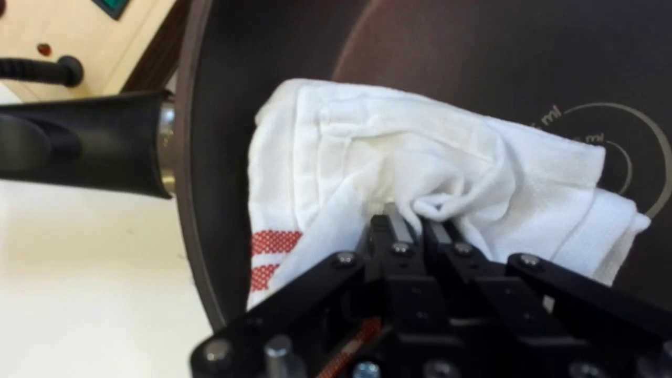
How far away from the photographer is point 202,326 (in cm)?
21.8

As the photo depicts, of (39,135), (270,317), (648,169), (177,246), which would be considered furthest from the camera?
(177,246)

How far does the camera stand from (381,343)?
0.263 ft

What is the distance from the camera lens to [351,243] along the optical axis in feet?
0.488

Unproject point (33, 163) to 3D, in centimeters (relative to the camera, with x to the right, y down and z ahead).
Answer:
(-10.7, -1.0, 13.6)

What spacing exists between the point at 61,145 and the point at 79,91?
1.99 inches

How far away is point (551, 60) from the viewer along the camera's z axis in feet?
0.526

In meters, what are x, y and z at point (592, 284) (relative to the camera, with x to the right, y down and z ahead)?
(0.069, 0.026, 0.105)

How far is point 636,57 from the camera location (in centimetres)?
15.5

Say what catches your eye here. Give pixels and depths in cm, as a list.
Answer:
- striped towel [441, 158]: 14.9 cm

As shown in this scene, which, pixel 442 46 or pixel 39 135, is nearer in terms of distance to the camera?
pixel 39 135

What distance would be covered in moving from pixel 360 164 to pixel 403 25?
0.217 feet

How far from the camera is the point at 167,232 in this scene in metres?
0.211

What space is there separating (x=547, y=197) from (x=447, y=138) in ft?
0.147

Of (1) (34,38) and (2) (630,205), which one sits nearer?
(2) (630,205)

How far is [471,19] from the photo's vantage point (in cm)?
16.3

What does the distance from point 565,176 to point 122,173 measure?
169 millimetres

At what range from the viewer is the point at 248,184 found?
0.162 meters
